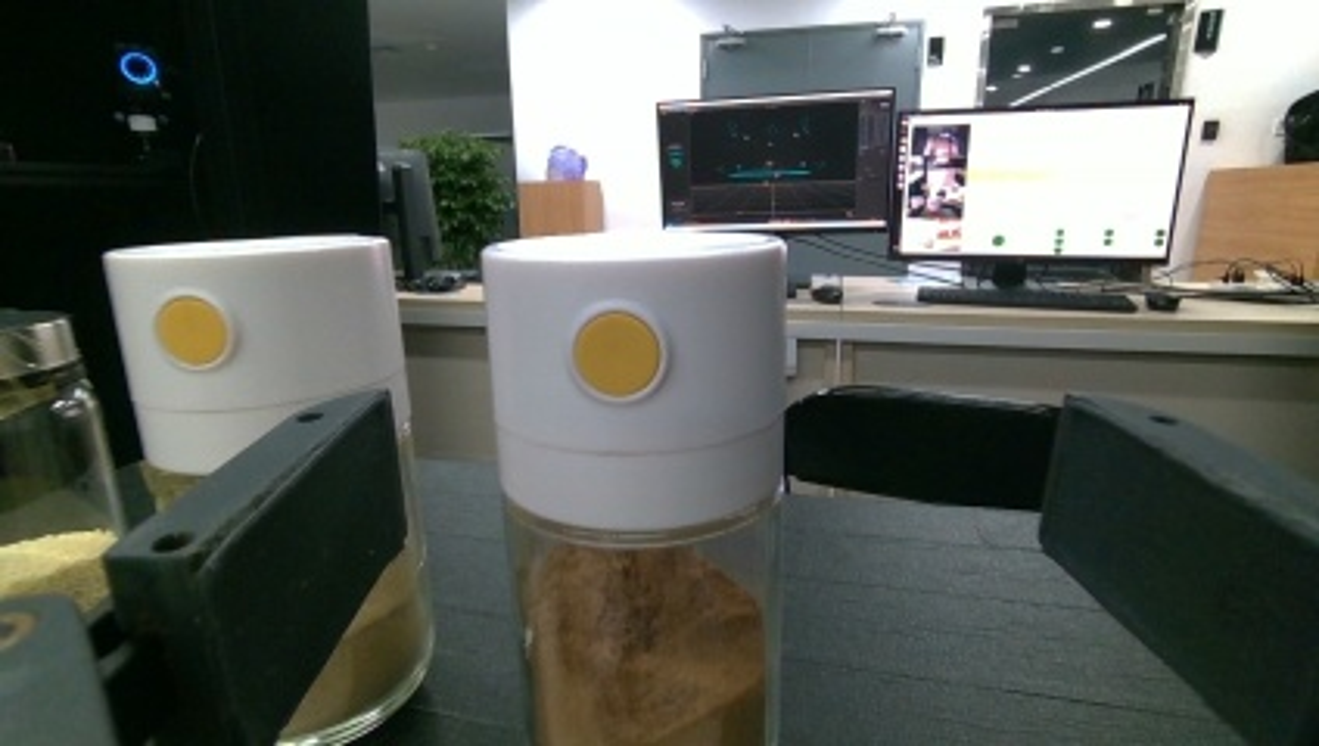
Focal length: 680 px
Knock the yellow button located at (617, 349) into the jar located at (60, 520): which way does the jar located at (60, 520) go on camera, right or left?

left

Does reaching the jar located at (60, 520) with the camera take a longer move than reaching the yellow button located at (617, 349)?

yes

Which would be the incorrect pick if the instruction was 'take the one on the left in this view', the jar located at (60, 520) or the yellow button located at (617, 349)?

the yellow button

